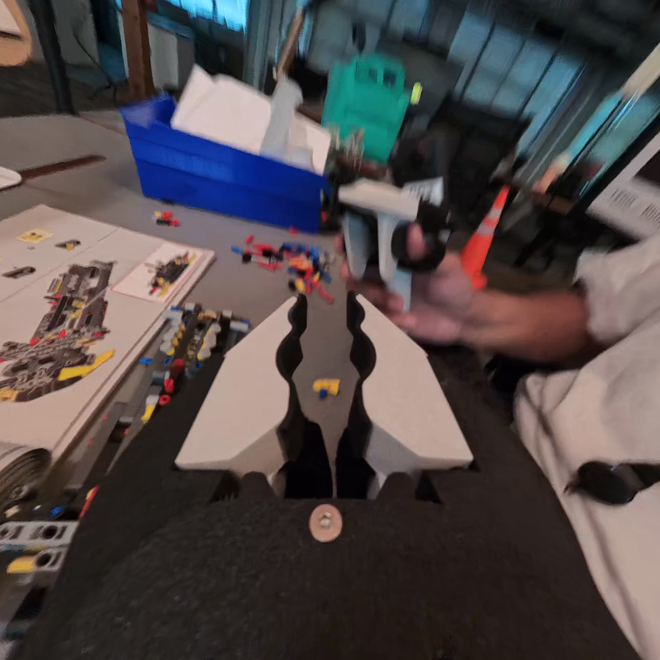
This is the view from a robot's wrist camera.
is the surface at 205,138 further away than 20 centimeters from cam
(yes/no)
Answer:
yes
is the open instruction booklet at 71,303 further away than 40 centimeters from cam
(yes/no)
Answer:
no
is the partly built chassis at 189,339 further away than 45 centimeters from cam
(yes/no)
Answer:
no
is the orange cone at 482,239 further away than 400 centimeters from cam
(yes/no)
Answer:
no
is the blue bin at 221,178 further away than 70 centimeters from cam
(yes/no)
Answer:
no
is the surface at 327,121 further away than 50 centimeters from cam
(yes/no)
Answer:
yes
